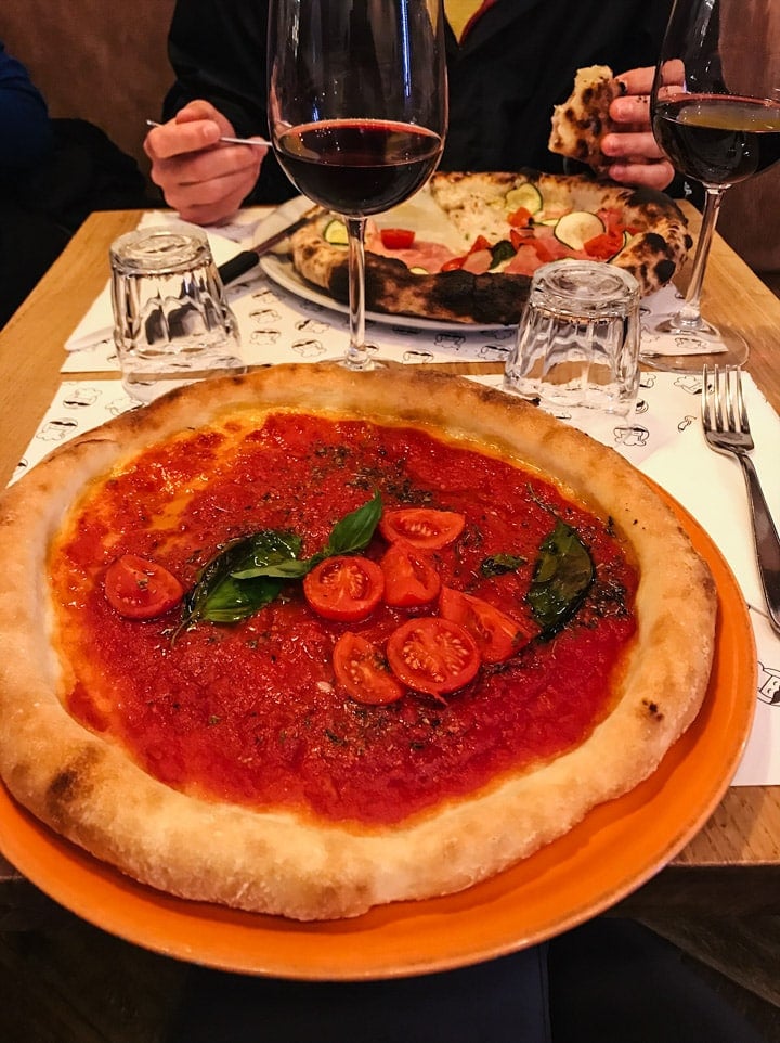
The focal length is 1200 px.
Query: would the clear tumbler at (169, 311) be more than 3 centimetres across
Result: Yes.
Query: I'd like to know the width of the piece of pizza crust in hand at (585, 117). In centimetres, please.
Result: The piece of pizza crust in hand at (585, 117) is approximately 4.4 centimetres in width.
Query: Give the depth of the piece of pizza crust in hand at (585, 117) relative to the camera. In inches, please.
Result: The camera is separated from the piece of pizza crust in hand at (585, 117) by 34.5 inches.
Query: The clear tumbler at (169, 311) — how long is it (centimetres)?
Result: At full length, the clear tumbler at (169, 311) measures close to 9.6 centimetres.
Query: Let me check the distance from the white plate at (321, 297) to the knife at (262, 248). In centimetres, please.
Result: The vector from the white plate at (321, 297) to the knife at (262, 248) has a length of 8.2 centimetres.
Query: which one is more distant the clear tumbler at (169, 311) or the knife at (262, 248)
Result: Of the clear tumbler at (169, 311) and the knife at (262, 248), the one farther from the camera is the knife.
